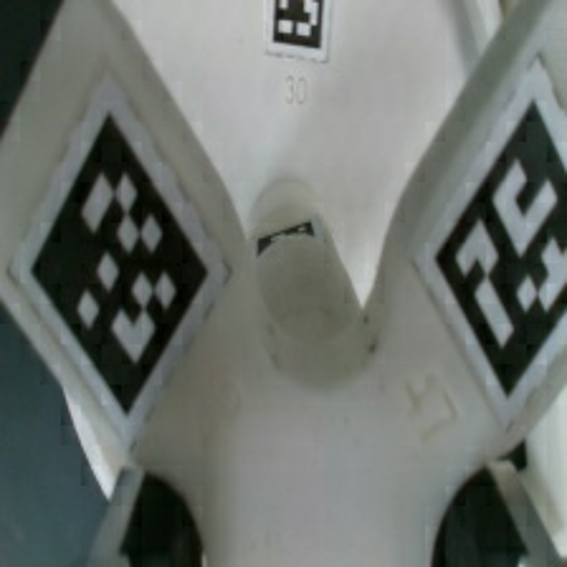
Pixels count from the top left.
How far back from the lens is the surface at x=18, y=34? Answer: About 16.4 cm
Work out how far the surface at x=21, y=77 is from the camera's viewpoint. Answer: About 16.7 cm
How much distance lies between the surface at x=423, y=294 and the surface at x=502, y=325, point to point? Answer: About 1.3 cm
Along the viewing direction, how far away is the surface at x=224, y=451? Answer: About 7.1 cm
Determine whether the surface at x=423, y=294 is located at a distance greater than 3 cm from the camera. Write 1 for yes and 0 for no. Answer: 1
I'd like the distance from the camera to the surface at x=355, y=370. Answer: About 7.0 cm
the camera and the surface at x=375, y=355 less than 4 cm apart? Write 1 for yes and 0 for no. Answer: 0
